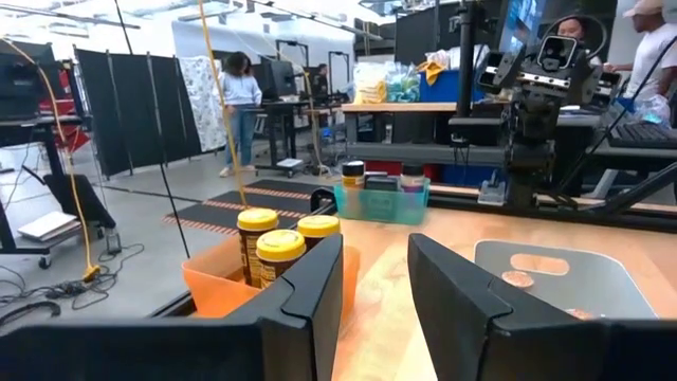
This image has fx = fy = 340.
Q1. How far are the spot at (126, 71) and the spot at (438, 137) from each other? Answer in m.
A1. Estimated: 4.616 m.

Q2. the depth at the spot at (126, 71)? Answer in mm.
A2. It's 4815 mm away.

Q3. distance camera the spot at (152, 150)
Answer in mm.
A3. Maybe 5161 mm.

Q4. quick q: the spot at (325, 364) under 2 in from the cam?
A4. nope

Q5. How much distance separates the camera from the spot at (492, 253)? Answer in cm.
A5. Close to 39.5 cm.

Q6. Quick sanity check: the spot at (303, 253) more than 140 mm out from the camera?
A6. yep

